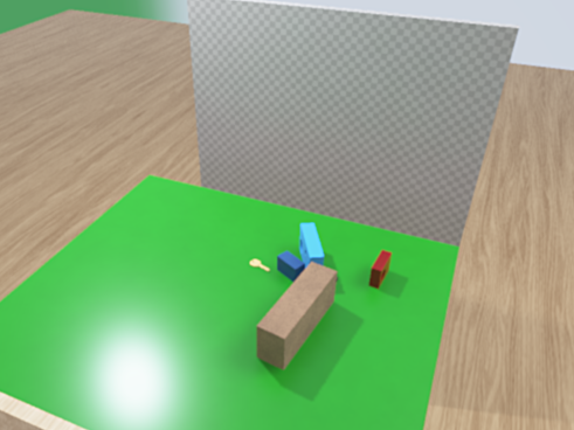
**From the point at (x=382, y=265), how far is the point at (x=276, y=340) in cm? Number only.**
29.5

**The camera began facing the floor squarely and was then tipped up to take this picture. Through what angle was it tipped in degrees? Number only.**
55

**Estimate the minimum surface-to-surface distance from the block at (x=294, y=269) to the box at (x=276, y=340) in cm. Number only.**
3.6

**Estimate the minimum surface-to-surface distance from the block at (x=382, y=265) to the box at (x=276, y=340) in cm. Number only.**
8.6

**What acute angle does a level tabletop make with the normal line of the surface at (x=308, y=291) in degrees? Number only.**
90

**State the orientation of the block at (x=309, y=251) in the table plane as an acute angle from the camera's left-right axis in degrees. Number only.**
82

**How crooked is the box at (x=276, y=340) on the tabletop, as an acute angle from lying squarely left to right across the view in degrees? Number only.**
60

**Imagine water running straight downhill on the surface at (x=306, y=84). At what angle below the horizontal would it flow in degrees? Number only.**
90

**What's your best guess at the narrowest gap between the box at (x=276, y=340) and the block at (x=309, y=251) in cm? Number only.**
2.7

